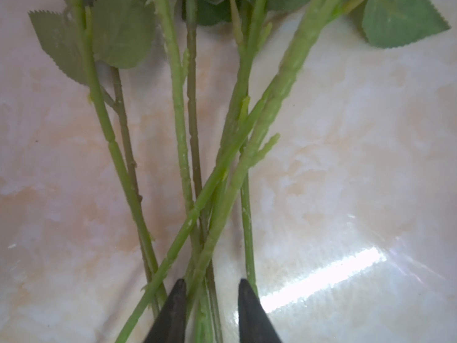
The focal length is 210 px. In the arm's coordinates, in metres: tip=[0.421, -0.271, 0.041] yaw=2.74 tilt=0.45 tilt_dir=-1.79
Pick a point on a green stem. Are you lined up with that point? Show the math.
Green stem: at (119, 162)
Spot straight below the gripper: (213, 261)
Gap right in the picture ≈ -0.057 m
Gap up in the picture ≈ 0.056 m
Picture right, in the arm's axes = (cos(yaw), sin(yaw)) = (cos(2.74), sin(2.74)) = (-0.920, 0.391)
Picture up, in the arm's axes = (-sin(yaw), cos(yaw)) = (-0.391, -0.920)
Move = gap right · picture right + gap up · picture up = -0.057 · (-0.920, 0.391) + 0.056 · (-0.391, -0.920) = (0.031, -0.074) m
New position = tip + move = (0.421, -0.271) + (0.031, -0.074) = (0.452, -0.345) m
Length of the move = √(0.031² + (-0.074)²) = 0.080 m
Lined up (within 0.02 m)? 0.080 ≥ 0.02, so no
